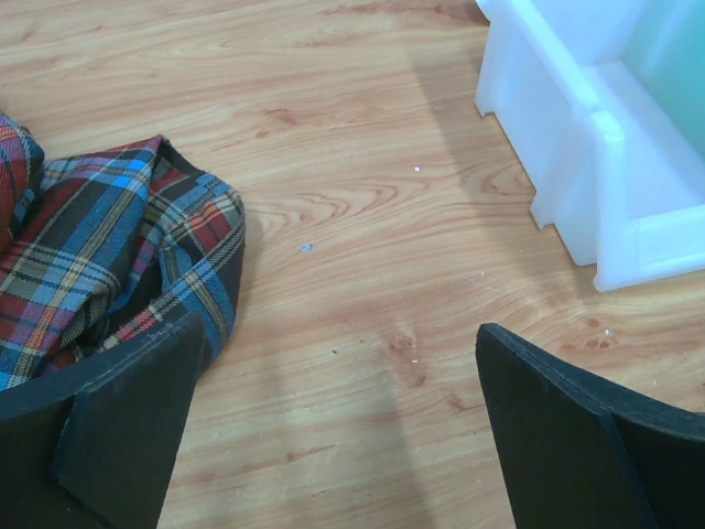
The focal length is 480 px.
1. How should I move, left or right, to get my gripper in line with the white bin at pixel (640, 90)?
Right
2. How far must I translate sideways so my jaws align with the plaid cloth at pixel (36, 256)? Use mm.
Left by 126 millimeters
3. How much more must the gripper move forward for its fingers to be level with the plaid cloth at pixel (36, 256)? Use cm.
Around 4.5 centimeters
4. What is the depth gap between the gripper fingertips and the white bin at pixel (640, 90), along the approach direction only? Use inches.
Around 8.0 inches
